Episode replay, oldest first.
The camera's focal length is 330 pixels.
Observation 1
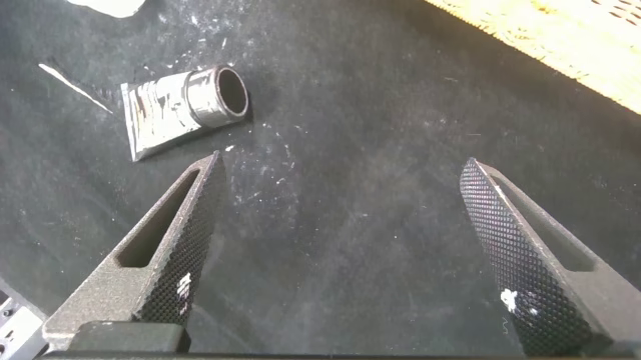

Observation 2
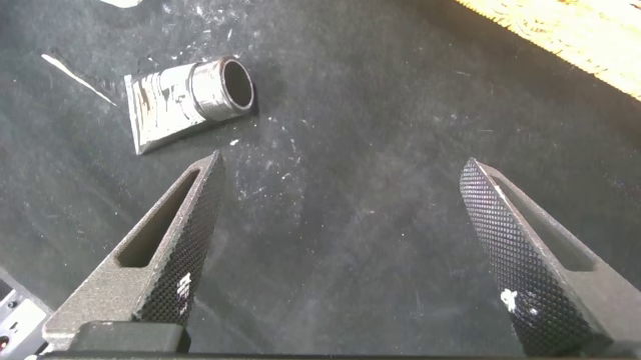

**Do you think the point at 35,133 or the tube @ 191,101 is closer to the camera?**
the tube @ 191,101

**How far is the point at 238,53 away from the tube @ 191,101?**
6.9 cm

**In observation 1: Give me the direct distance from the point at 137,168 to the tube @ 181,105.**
10.0 cm

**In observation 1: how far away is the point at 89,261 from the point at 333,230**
25.1 cm

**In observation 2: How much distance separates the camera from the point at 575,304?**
7.4 cm

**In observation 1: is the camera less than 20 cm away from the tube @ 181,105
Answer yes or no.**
no

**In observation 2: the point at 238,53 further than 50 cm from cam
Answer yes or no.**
no

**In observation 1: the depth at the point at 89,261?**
32.4 cm

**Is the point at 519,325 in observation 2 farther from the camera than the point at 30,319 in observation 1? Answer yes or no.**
no

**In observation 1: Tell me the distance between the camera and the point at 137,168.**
31.7 cm

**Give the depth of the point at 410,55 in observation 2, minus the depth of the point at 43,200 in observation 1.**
-7.9 cm

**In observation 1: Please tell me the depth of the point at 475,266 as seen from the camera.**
25.7 cm

